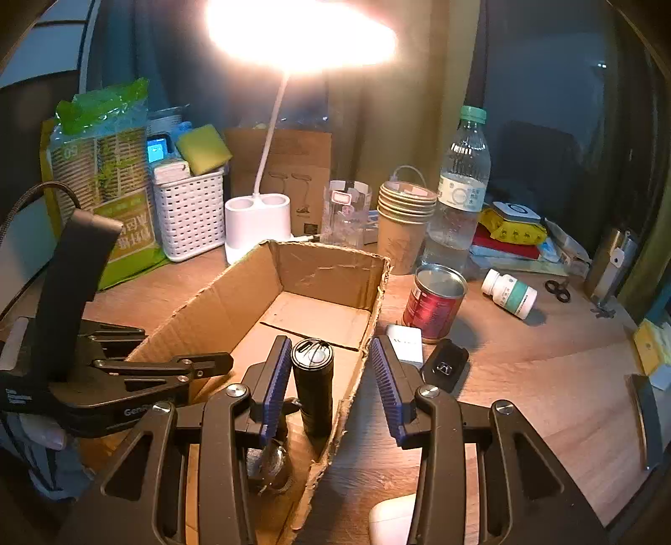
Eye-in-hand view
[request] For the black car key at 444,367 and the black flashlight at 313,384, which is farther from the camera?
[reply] The black car key.
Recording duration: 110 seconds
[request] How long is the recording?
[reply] The recording is 110 seconds long.
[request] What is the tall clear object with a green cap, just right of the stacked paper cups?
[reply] A plastic water bottle
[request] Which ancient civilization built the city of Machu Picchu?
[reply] Machu Picchu was built by the Inca.
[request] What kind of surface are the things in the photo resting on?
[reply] They are on a desk or table with a light wood-grain top.
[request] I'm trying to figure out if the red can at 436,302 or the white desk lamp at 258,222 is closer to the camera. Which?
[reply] The red can.
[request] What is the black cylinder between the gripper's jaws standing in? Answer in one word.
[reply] Box
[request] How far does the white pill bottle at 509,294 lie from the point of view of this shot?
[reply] 10.7 inches.
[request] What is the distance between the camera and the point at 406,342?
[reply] 8.7 inches.
